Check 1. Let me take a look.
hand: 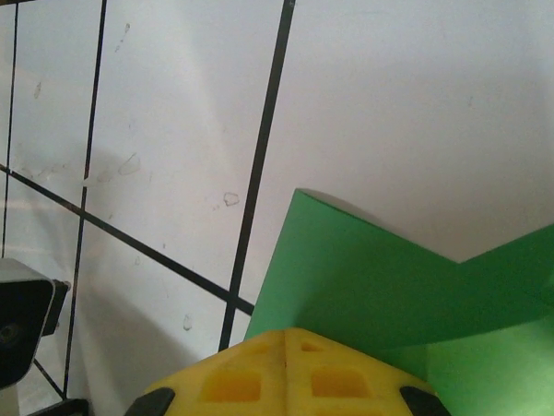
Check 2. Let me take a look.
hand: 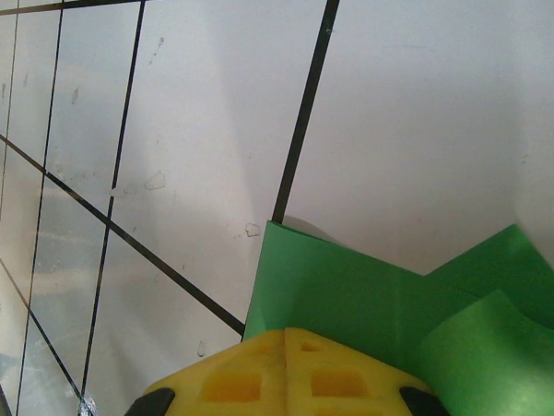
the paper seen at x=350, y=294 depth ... 8.4 centimetres
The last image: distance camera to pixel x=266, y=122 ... 10.5 centimetres
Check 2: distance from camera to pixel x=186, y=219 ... 13.0 centimetres
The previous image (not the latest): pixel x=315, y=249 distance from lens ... 9.4 centimetres
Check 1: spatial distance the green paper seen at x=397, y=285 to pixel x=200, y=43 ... 9.6 centimetres
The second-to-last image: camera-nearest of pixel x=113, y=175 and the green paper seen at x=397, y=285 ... the green paper seen at x=397, y=285
